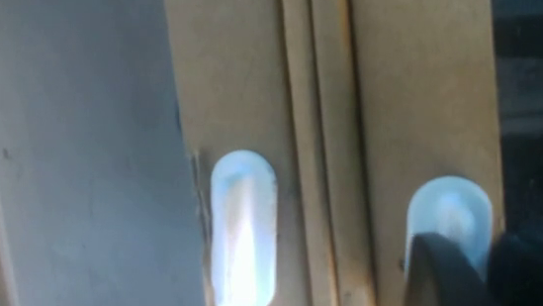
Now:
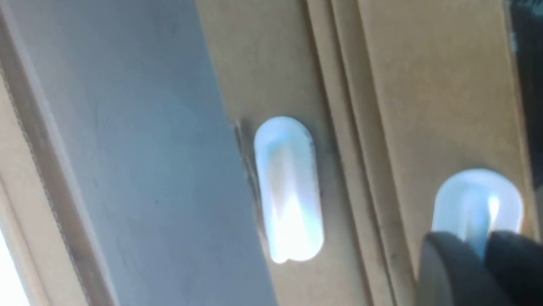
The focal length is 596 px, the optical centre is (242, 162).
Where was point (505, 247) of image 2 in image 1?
on the gripper
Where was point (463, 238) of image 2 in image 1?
moved
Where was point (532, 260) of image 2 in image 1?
on the gripper
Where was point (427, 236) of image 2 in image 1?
moved
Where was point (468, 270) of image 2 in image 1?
on the gripper
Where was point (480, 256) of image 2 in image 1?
on the gripper
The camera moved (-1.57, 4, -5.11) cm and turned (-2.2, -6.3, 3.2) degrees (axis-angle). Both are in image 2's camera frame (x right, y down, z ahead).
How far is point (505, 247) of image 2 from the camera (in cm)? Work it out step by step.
In image 1: it moves with the camera, so can't triangulate
Depth by eye ≈ 10.5 cm
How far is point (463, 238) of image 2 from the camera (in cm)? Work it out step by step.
In image 1: it moved, so can't triangulate
Depth by eye ≈ 11.2 cm
